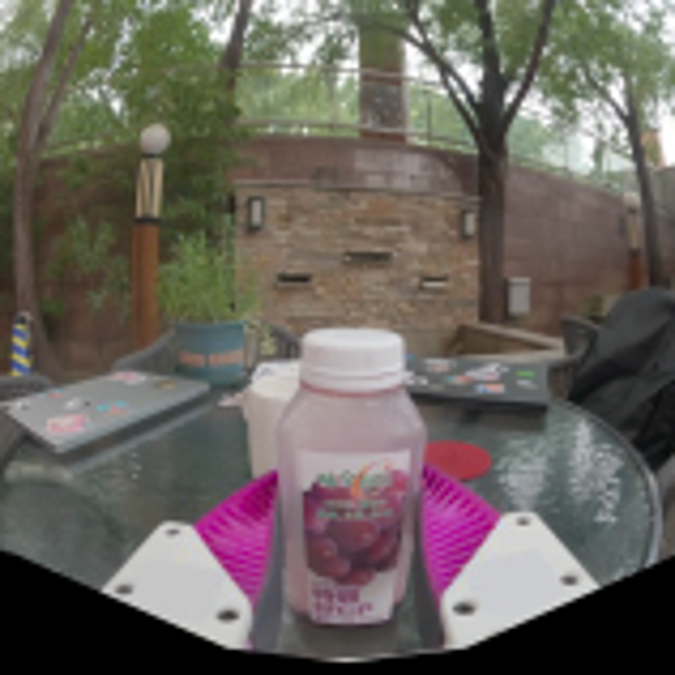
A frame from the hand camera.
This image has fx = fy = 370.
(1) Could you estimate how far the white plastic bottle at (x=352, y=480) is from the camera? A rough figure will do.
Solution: 5 inches
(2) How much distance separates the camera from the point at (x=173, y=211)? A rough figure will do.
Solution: 96 inches
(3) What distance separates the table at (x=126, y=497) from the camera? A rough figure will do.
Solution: 11 inches
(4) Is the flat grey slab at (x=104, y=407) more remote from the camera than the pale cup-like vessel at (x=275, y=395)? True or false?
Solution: true
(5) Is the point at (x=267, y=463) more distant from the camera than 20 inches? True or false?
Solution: false
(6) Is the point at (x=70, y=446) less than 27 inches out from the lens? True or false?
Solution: true
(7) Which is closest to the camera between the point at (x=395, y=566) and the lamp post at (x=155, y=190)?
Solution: the point at (x=395, y=566)
